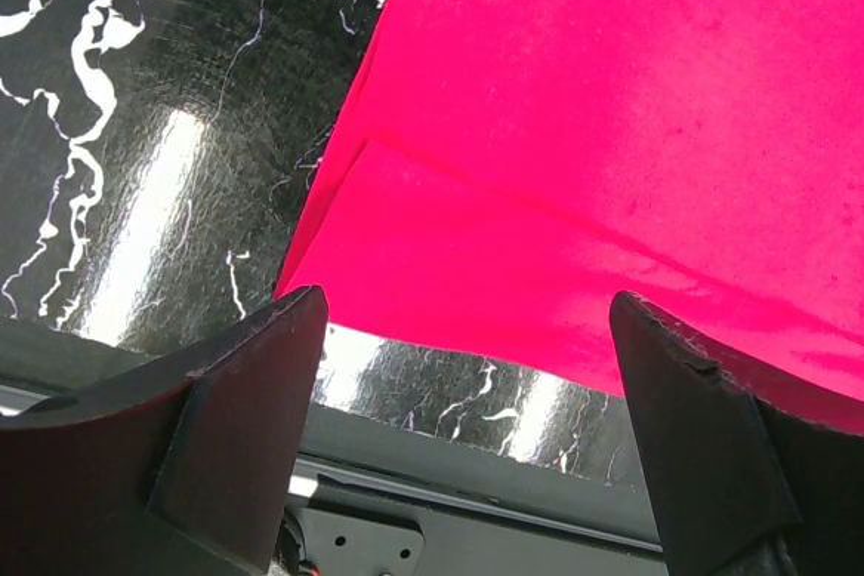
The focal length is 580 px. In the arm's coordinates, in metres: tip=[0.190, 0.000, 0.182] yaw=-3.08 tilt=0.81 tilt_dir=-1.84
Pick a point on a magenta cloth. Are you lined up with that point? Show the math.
Magenta cloth: pixel (629, 83)
Spot straight below the gripper: (368, 228)
Error right in the image ≈ 0.160 m
Error up in the image ≈ 0.085 m
Image right, in the arm's axes = (cos(yaw), sin(yaw)) = (cos(-3.08), sin(-3.08)) = (-0.998, -0.062)
Image up, in the arm's axes = (-sin(yaw), cos(yaw)) = (0.062, -0.998)
Move = error right * image right + error up * image up = 0.160 * (-0.998, -0.062) + 0.085 * (0.062, -0.998) = (-0.154, -0.095) m
Target = tip + move = (0.190, 0.000) + (-0.154, -0.095) = (0.036, -0.095) m
Distance to move = sqrt((-0.154)^2 + (-0.095)^2) = 0.181 m
Lined up (within 0.02 m)? 0.181 >= 0.02, so no
